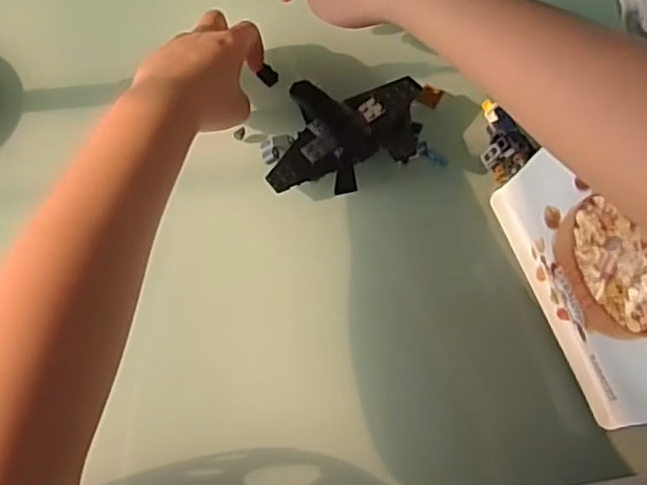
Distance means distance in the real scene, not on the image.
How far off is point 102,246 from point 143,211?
0.037 m

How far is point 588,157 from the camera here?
0.266m

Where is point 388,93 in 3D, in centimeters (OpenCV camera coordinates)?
(4.6, -10.5, 44.3)

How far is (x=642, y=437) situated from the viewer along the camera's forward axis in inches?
15.17

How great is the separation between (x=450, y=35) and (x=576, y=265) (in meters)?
0.163

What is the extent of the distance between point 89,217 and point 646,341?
0.966 feet

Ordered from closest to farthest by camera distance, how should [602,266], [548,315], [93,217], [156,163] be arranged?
[93,217] < [156,163] < [602,266] < [548,315]

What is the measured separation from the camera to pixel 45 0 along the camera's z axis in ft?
1.746

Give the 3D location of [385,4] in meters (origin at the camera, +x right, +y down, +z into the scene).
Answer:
(0.034, -0.131, 0.345)

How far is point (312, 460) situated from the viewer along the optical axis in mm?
387

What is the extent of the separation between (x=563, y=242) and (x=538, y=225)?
0.022 m

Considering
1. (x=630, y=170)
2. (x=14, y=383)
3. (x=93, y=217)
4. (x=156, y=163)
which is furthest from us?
(x=156, y=163)

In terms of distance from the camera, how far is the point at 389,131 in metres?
0.430

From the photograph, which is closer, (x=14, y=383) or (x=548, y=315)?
(x=14, y=383)

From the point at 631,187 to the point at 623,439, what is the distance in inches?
8.20

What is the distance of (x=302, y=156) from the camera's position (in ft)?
1.421

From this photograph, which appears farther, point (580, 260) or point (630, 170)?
point (580, 260)

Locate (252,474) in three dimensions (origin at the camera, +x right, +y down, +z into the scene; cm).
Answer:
(-4.4, 14.2, 38.2)

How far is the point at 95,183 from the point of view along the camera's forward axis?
0.939ft

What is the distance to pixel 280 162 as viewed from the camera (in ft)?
1.429

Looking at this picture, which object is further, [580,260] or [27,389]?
[580,260]

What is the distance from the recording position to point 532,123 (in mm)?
288

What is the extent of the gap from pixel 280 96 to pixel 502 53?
0.707ft
